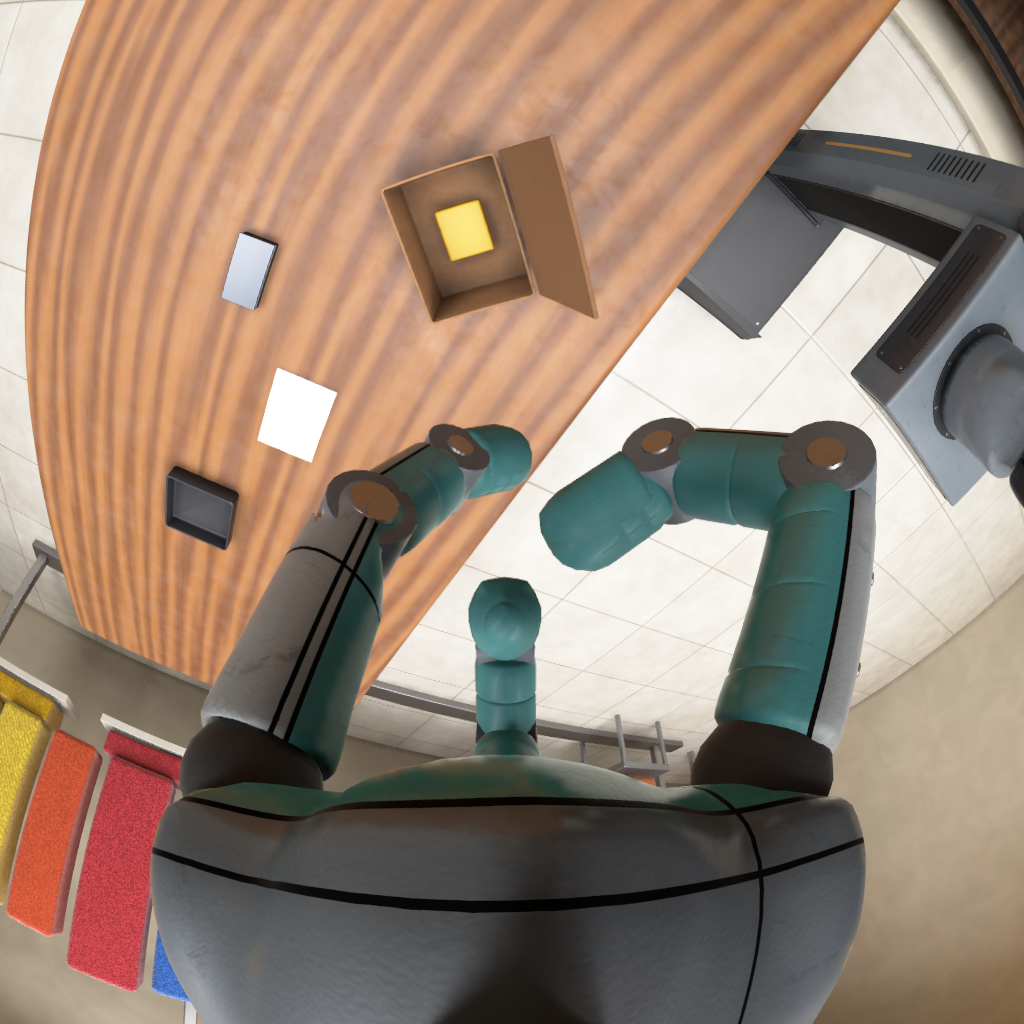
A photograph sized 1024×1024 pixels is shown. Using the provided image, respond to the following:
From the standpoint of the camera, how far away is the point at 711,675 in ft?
9.120

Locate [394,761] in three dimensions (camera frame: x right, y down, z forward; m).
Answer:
(-0.915, 1.942, 3.344)

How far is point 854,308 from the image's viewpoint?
1.230 meters

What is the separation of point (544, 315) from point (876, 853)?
5014 mm

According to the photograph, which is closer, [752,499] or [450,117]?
[752,499]

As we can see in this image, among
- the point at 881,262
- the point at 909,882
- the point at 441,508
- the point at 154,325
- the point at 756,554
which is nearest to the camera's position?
the point at 441,508

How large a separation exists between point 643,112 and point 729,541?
184.9 cm

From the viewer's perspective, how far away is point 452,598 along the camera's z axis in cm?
214.0

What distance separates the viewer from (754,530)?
1909 mm

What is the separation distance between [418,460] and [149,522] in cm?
93.4

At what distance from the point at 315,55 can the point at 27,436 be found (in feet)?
7.584

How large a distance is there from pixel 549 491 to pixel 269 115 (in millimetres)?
1485

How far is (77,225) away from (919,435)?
44.09 inches

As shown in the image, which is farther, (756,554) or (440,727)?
(440,727)

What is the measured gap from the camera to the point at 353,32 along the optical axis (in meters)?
0.302

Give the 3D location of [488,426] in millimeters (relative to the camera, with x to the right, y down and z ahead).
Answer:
(-6, -23, 127)

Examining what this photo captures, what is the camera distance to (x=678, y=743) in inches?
139.14

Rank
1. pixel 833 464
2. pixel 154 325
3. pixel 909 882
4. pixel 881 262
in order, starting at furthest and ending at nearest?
pixel 909 882 → pixel 881 262 → pixel 154 325 → pixel 833 464

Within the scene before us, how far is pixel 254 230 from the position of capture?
444 mm

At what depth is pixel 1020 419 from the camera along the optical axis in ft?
0.953

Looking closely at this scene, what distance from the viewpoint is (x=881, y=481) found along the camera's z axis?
5.692ft

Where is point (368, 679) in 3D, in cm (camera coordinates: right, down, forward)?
(-35.5, 41.4, 111.1)

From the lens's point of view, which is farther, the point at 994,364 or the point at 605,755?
the point at 605,755
